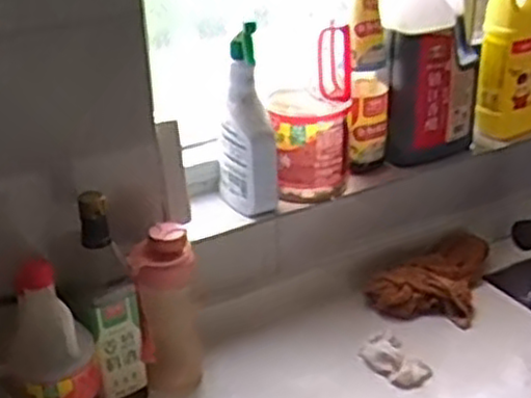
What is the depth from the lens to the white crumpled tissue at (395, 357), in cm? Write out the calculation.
Edge pixels: (368, 339), (421, 385)
Physical span across the line of sight ≈ 8.4 cm
Apparent span = √((421 − 368)² + (385 − 339)²) = 70 px
Focal length ≈ 780 px
Distance = focal length × physical span / apparent span = 780 × 8.4 / 70 = 93.6 cm
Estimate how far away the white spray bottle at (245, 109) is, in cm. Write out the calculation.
Edge pixels: (249, 21), (248, 217)
Physical span across the line of sight ≈ 24.2 cm
Apparent span = √((249 − 248)² + (217 − 21)²) = 196 px
Distance = focal length × physical span / apparent span = 780 × 24.2 / 196 = 96.3 cm
